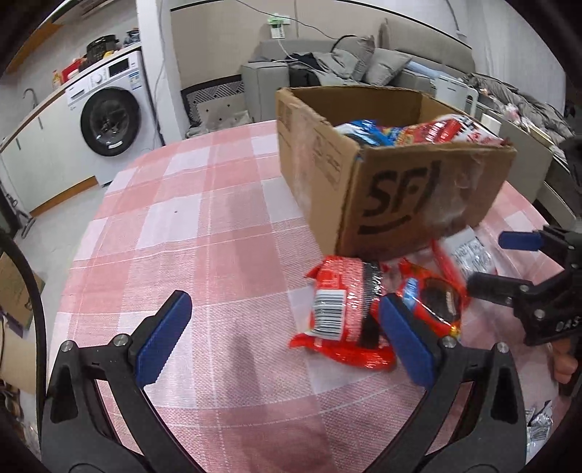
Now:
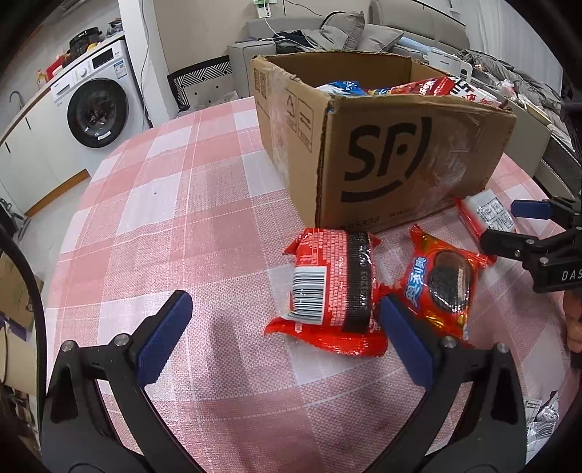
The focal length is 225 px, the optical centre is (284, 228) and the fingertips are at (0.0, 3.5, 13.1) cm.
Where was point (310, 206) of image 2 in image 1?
[331, 236]
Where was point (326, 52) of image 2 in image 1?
[346, 87]
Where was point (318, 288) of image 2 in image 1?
[337, 308]
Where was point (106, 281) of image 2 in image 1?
[126, 293]
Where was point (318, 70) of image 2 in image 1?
[339, 106]
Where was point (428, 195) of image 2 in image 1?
[433, 227]
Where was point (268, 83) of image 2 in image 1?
[295, 119]
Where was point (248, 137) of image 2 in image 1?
[267, 163]
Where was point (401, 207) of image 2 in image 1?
[408, 238]
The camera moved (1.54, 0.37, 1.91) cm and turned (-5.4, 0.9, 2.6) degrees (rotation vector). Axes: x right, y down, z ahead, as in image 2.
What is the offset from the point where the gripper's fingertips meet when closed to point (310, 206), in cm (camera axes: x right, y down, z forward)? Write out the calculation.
Same point in image 1: (331, 236)
Lens distortion: small
Without the rotation = (331, 236) rotated by (5.4, -0.9, -2.6) degrees = (327, 213)
Disparity in x = 327 − 310 = 17 px
Pixels from centre = 327 − 284 = 43 px
Depth = (focal length × move right − pixels from centre × move ahead) / disparity = (225 × 1.54 − 43 × 1.91) / 17 = (346.5 − 82.13) / 17 = 264.37 / 17 = 15.6 cm
Right of the camera = (x − centre x) × depth / focal length = (310 − 284) × 15.6 / 225 = 1.8 cm
Down from the camera = (y − centre y) × depth / focal length = (206 − 228) × 15.6 / 225 = -1.5 cm
Offset = (right, down, depth) − fingertips = (1.8, -1.5, 15.6) − (0.0, 3.5, 13.1) = (1.8, -5.0, 2.5) cm
Between the fingers? no
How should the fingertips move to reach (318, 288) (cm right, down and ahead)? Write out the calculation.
Same point in image 1: (337, 308)
Lens distortion: too large to triangulate
Estimated depth ≈ 11.6 cm
Right of the camera = (x − centre x) × depth / focal length = (318 − 284) × 11.6 / 225 = 1.8 cm
Down from the camera = (y − centre y) × depth / focal length = (288 − 228) × 11.6 / 225 = 3.1 cm
Offset = (right, down, depth) − fingertips = (1.8, 3.1, 11.6) − (0.0, 3.5, 13.1) = (1.8, -0.4, -1.5) cm
Between the fingers? yes
